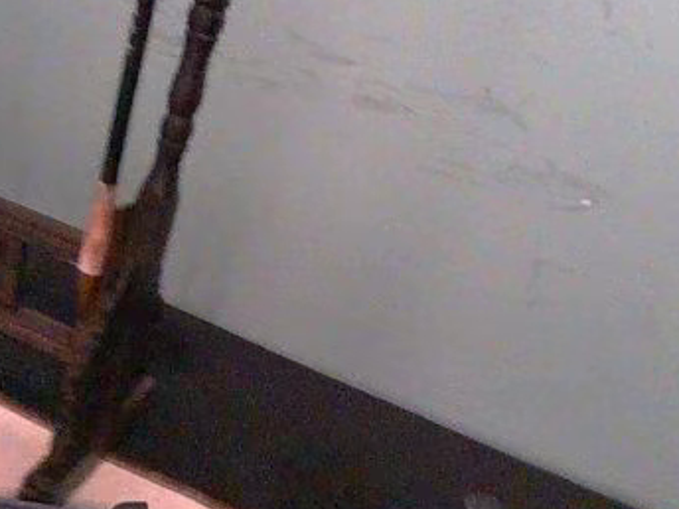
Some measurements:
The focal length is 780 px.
**Question:** What depth does the camera see pixel x=539, y=170 at (m)?
**Answer:** approx. 0.417 m

**Question:** How far back from the lens is pixel x=334, y=466 (m)?
**Answer:** approx. 0.403 m

**Question:** Work out how far pixel x=52, y=259 is from pixel x=650, y=174. (in m)
**Answer:** approx. 0.297 m

